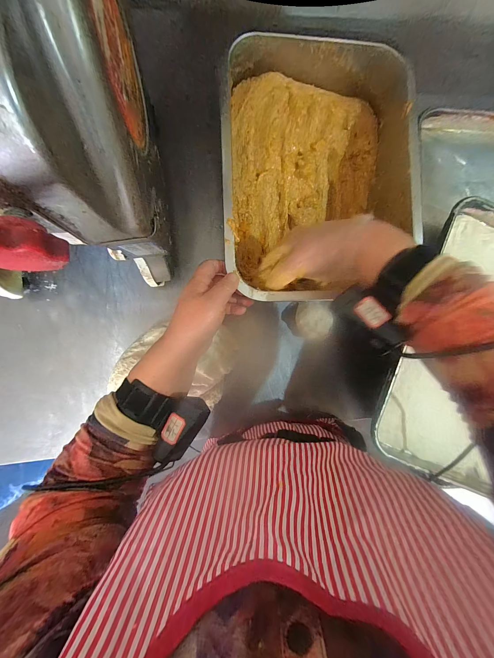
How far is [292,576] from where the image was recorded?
14.6 cm

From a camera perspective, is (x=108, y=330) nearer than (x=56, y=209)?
No

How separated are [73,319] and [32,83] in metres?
0.404

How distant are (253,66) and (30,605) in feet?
1.913

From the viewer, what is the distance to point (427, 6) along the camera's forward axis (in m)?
0.541

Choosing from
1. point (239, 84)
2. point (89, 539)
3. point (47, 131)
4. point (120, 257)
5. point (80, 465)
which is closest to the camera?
point (47, 131)

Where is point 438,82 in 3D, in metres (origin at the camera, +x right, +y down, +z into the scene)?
(0.373, -0.480, 0.484)

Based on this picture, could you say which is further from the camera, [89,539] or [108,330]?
[108,330]

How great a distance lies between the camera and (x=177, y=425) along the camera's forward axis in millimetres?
255

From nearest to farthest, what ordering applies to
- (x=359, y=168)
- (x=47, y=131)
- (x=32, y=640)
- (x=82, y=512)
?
(x=47, y=131), (x=32, y=640), (x=82, y=512), (x=359, y=168)

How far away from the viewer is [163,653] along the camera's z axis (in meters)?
0.127

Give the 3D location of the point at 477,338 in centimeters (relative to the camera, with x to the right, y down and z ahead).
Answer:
(17.3, 0.7, 18.7)

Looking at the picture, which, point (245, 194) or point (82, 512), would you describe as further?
point (245, 194)

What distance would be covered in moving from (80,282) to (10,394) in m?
0.222

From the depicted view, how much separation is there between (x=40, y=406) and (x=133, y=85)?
0.472 meters

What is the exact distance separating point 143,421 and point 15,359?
33.5 cm

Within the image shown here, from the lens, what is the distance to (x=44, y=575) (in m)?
0.167

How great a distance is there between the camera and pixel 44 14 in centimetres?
11.1

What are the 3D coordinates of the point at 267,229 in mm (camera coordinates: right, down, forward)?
(35, -164, 411)

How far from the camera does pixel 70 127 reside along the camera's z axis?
13.1 centimetres

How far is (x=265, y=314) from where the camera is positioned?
0.478 meters

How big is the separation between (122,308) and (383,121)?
1.697 feet

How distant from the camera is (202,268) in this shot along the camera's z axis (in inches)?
11.83
